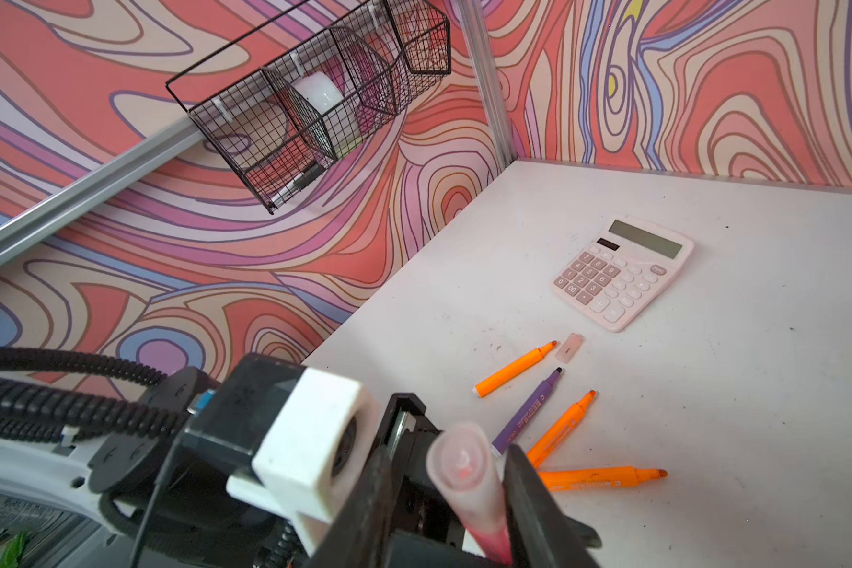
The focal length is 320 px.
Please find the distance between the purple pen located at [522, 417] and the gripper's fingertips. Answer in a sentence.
The separation between the fingertips and the purple pen located at [522, 417] measures 0.303 m.

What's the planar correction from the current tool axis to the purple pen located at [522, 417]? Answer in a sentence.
Aligning the claw with the purple pen located at [522, 417] in gripper coordinates takes 0.096 m right and 0.208 m down.

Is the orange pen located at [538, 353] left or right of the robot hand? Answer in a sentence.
Relative to the gripper, the orange pen located at [538, 353] is on the right.

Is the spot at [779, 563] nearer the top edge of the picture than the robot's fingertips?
No.

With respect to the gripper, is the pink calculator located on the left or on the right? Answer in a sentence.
From the hand's current position, the pink calculator is to the right.

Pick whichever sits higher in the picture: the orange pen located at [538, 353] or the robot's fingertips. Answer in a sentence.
In the picture, the orange pen located at [538, 353] appears higher than the robot's fingertips.

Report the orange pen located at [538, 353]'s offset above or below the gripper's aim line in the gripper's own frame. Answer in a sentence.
The gripper's vertical error to the orange pen located at [538, 353], expressed in its own frame, is 0.177 m down.

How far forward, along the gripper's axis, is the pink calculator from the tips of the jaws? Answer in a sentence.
For the fingertips to be even with the pink calculator, the arm must advance 0.323 m.

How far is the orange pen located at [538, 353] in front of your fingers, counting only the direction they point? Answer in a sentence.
For the fingertips to be even with the orange pen located at [538, 353], the arm must advance 0.265 m.

